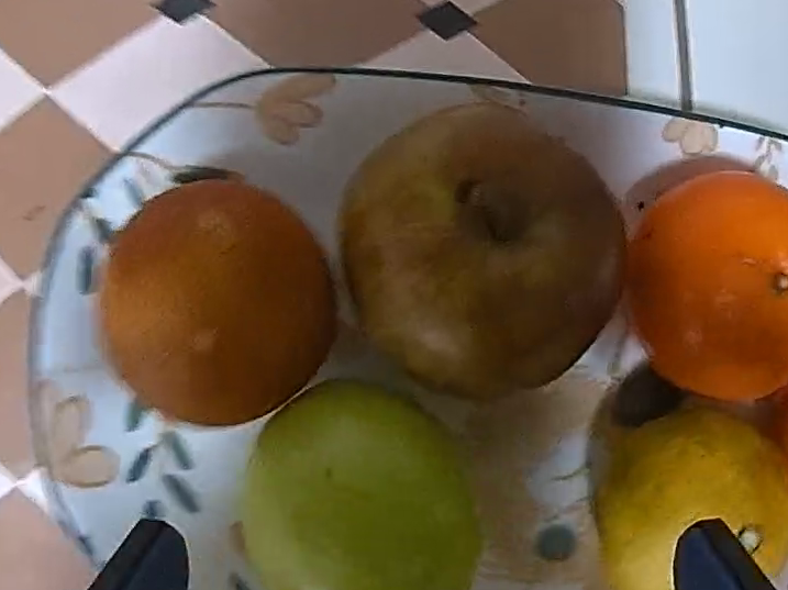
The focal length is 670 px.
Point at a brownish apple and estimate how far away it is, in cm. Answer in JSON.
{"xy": [485, 246], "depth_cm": 13.1}
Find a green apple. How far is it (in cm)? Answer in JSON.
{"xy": [363, 533], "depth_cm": 13.4}
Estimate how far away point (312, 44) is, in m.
0.189
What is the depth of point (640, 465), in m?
0.162
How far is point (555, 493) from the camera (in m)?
0.193
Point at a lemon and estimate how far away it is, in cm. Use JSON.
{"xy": [698, 464], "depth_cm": 15.3}
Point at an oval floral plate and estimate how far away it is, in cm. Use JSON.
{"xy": [296, 132], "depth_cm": 17.0}
